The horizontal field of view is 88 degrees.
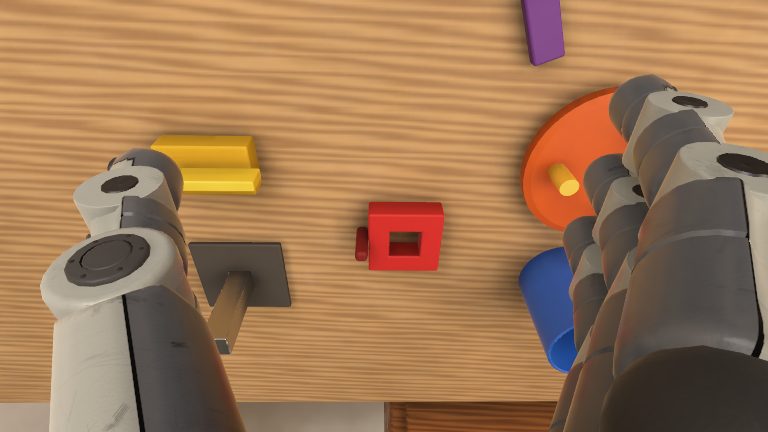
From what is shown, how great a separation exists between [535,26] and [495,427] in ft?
2.29

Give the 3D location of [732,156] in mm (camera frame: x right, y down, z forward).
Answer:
(73, -12, 83)

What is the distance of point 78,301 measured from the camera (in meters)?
0.09

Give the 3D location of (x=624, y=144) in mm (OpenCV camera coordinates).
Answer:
(256, -76, 423)

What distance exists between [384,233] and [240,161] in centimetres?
18.1

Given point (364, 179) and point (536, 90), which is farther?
point (364, 179)

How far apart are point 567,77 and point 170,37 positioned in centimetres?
38.9

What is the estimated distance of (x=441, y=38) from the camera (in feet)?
1.24

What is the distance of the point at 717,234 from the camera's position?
0.06 m

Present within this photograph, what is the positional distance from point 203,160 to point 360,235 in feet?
0.64

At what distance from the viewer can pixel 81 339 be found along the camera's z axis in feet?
0.26

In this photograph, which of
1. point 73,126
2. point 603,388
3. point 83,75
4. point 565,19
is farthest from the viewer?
point 73,126

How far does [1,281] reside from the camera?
557 mm

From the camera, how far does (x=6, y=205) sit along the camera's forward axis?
0.48 meters

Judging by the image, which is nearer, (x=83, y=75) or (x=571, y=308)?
(x=83, y=75)

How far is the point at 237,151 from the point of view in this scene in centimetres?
41.2

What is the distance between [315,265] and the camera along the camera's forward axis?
54.7 centimetres

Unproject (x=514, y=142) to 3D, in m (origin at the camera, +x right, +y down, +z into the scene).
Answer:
(0.146, -0.082, 0.443)

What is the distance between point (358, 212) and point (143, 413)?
17.02 inches

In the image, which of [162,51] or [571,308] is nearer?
[162,51]

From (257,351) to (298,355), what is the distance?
0.221 feet

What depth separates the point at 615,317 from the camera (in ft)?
0.30

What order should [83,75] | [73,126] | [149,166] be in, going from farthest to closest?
[73,126] > [83,75] > [149,166]
